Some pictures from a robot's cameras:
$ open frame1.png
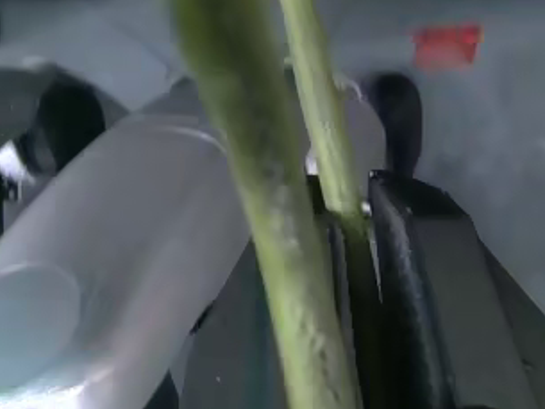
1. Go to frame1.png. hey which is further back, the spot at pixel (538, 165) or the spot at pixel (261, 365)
the spot at pixel (538, 165)
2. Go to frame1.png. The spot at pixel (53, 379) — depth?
24.8 cm
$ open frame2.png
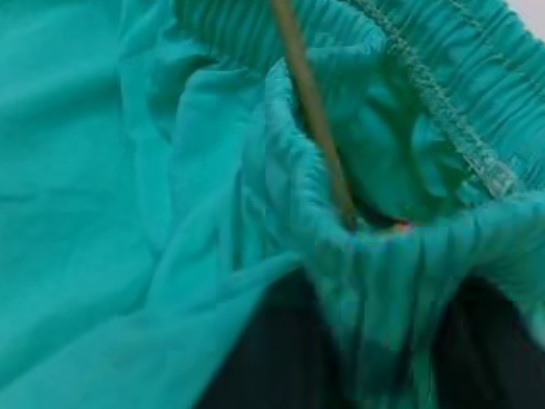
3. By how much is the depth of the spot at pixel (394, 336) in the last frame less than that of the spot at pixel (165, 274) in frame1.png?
20.4 cm
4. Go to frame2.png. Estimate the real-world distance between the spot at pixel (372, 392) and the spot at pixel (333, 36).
7.0 cm
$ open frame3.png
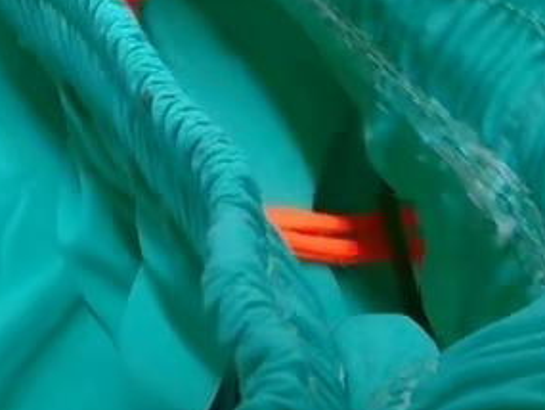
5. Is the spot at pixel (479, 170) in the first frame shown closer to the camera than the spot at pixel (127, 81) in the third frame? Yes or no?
no
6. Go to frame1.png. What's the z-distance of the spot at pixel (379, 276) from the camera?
8.3 cm
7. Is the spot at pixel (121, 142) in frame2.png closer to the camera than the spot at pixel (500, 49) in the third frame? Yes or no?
no
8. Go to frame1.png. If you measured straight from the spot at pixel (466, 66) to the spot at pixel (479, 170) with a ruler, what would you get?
11.7 cm
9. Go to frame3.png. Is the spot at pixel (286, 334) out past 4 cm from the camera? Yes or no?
yes
